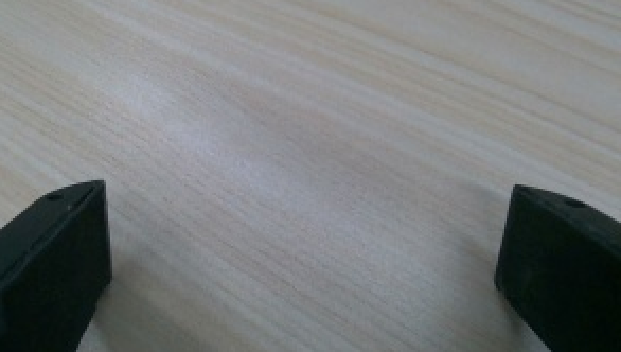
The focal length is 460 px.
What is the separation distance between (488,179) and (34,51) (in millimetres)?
128

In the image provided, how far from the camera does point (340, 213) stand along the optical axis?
0.11 metres

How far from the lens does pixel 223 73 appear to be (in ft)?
0.41

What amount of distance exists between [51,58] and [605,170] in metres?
0.15

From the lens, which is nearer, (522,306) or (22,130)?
(522,306)

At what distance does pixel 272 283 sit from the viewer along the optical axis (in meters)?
0.10

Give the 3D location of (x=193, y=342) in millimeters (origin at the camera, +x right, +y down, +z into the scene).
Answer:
(-24, 35, 94)

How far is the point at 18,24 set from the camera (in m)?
0.13

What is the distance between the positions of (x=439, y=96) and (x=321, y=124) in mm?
34

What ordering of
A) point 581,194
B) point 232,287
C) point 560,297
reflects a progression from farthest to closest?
point 581,194
point 232,287
point 560,297

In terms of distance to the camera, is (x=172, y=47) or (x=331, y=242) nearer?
(x=331, y=242)

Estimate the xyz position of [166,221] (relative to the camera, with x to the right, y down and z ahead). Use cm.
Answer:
(-3.4, 1.1, 10.5)

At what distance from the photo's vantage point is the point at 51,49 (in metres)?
0.12

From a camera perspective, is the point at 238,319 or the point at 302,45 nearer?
the point at 238,319

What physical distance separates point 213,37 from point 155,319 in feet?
0.26

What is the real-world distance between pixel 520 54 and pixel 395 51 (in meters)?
0.04

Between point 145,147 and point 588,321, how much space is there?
9.6 cm

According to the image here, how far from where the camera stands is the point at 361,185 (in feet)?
0.38

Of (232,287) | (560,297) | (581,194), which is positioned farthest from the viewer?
(581,194)

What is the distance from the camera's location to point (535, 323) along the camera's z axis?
85mm

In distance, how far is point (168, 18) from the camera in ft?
0.44

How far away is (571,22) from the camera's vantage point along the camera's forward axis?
0.15 meters

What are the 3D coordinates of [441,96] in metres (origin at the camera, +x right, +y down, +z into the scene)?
(0.035, -0.022, 0.130)
